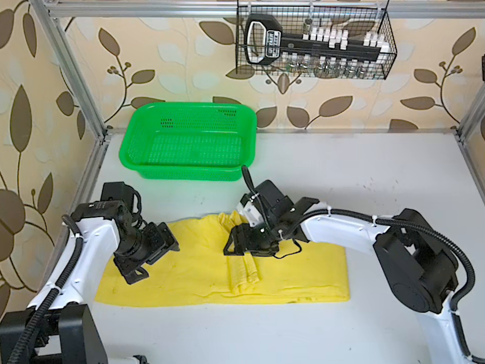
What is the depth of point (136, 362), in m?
0.658
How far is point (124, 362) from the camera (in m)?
0.625
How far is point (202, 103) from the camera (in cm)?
118.3
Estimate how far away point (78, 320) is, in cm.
42.2
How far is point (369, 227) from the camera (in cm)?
59.3
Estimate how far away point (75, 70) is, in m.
1.071
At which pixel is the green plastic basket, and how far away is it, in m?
(164, 140), 1.205 m
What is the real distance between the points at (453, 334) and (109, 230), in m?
0.552
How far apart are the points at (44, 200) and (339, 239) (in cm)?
75.3
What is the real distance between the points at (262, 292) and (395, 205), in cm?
44.9
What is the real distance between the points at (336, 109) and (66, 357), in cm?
98.9
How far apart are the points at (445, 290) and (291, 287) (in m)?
0.386
